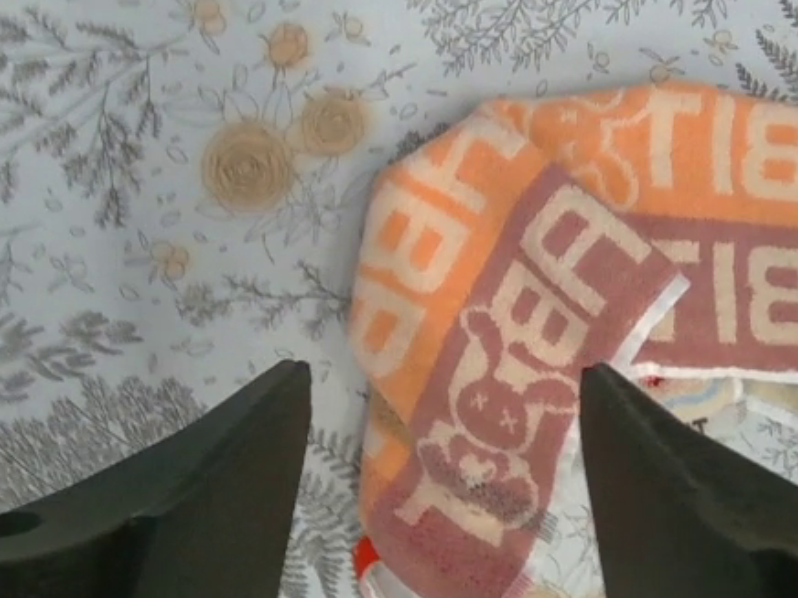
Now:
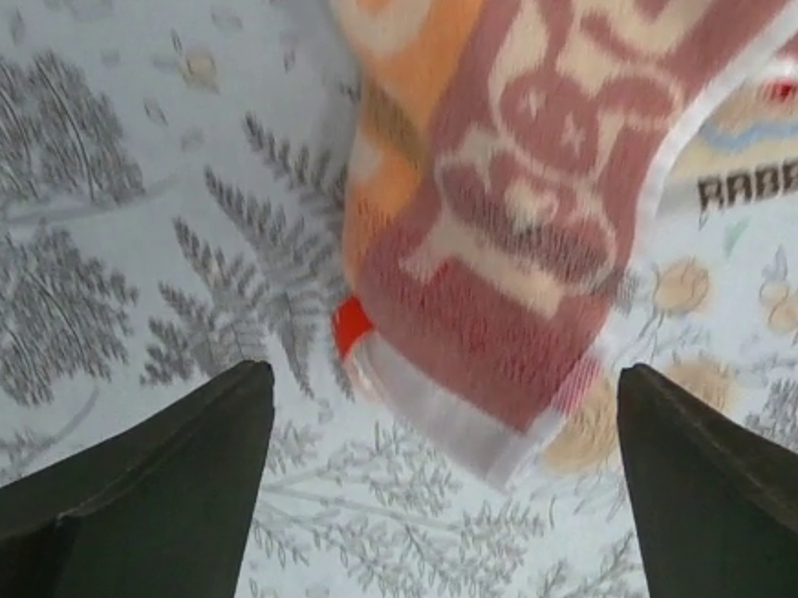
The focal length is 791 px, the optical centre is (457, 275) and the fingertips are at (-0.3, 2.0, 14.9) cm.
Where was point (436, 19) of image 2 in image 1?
[413, 353]
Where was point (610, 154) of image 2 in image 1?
[535, 432]
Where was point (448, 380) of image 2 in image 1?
[427, 593]
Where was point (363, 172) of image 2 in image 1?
[372, 449]
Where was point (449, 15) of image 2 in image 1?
[422, 350]
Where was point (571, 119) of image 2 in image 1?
[507, 410]
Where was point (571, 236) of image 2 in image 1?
[506, 489]
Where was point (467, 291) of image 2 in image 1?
[441, 530]
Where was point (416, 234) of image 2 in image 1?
[406, 492]
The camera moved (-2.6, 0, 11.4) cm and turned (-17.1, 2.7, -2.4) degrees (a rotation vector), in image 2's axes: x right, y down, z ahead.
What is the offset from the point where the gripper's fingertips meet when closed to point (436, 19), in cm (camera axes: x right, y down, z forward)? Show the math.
Same point in image 1: (413, 353)
Lens distortion: small
Corrected for the turn = (413, 353) rotated by (17.1, -2.7, 2.4) degrees = (376, 112)
Shift in y = 112 - 19 = 93 px
Pixels from centre = 112 - 275 = -163 px
Depth = (focal length × move down - pixels from centre × move ahead) / shift = (791 × 0 - (-163) × 11.4) / 93 = (0 - (-1858.2)) / 93 = 1858.2 / 93 = 20.0 cm
Right of the camera = (x - centre x) × depth / focal length = (436 - 457) × 20.0 / 791 = -0.5 cm
Down from the camera = (y - centre y) × depth / focal length = (19 - 275) × 20.0 / 791 = -6.5 cm
Offset = (right, down, depth) - fingertips = (-0.5, -6.5, 20.0) - (-0.3, 2.0, 14.9) = (-0.2, -8.5, 5.1) cm
Would closing now pinch that exact spot? no
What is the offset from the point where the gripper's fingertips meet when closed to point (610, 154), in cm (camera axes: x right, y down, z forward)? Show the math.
Same point in image 1: (535, 432)
Lens distortion: small
Corrected for the turn = (535, 432) rotated by (17.1, -2.7, 2.4) degrees = (495, 196)
Shift in x = 495 - 610 = -115 px
Pixels from centre = 495 - 457 = 38 px
Depth = (focal length × move right - pixels from centre × move ahead) / shift = (791 × (-2.6) - 38 × 11.4) / (-115) = (-2056.6 - 433.2) / (-115) = -2489.8 / (-115) = 21.7 cm
Right of the camera = (x - centre x) × depth / focal length = (610 - 457) × 21.7 / 791 = 4.2 cm
Down from the camera = (y - centre y) × depth / focal length = (154 - 275) × 21.7 / 791 = -3.3 cm
Offset = (right, down, depth) - fingertips = (4.2, -3.3, 21.7) - (-0.3, 2.0, 14.9) = (4.5, -5.3, 6.8) cm
Would closing now pinch that exact spot? no
